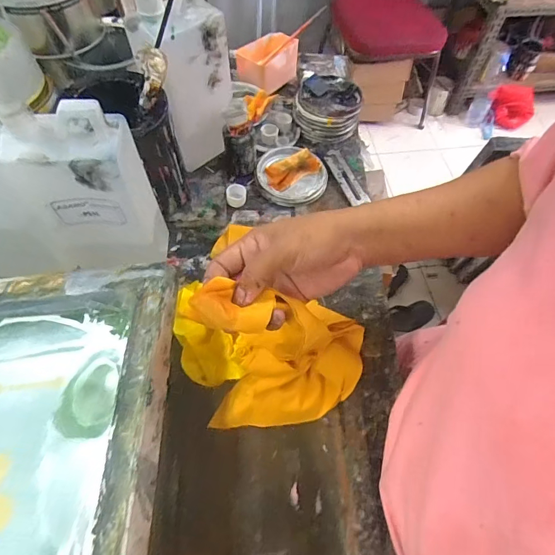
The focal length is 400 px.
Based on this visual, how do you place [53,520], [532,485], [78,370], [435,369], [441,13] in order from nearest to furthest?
[532,485], [435,369], [53,520], [78,370], [441,13]

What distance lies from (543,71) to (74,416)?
2.535 meters

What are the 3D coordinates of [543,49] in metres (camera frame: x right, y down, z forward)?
(1.381, -1.177, 1.873)

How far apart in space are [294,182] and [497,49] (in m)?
1.880

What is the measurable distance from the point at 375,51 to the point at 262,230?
146.6 cm

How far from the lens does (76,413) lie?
380 millimetres

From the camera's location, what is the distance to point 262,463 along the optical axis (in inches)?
16.05

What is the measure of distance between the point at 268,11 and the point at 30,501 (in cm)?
205.4

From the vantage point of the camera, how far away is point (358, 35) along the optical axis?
55.39 inches

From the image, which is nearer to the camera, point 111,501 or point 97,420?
point 111,501

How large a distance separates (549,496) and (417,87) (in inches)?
83.02

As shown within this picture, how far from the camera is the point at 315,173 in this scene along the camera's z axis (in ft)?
1.901

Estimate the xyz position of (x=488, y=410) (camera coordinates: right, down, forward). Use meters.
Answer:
(0.126, 0.078, 0.230)

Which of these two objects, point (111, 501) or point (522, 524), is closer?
point (522, 524)

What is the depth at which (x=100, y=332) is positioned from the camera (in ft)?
1.368

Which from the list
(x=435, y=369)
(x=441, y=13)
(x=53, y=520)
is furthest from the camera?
(x=441, y=13)

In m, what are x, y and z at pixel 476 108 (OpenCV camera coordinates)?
(1.017, -0.859, 1.889)

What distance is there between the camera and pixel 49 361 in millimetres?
405

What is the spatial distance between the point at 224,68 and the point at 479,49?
1880 mm

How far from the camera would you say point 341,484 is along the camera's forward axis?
0.397 metres

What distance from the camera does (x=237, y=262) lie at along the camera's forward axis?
13.72 inches

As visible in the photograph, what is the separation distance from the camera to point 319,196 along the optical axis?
0.564 m

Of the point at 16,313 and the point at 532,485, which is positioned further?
the point at 16,313
